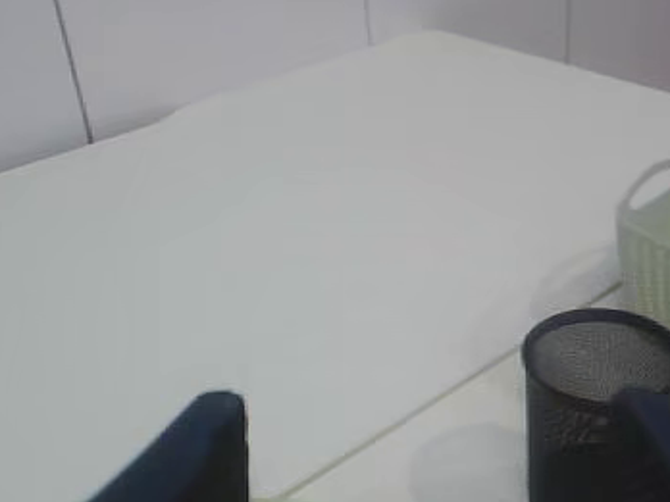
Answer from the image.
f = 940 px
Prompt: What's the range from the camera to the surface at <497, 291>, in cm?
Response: 73

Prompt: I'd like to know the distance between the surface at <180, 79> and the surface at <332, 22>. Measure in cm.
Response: 23

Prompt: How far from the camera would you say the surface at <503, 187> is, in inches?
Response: 35

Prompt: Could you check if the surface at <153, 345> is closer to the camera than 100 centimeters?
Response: yes

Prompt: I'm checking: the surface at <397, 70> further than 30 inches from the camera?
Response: yes

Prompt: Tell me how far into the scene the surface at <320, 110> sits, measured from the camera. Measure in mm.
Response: 1091

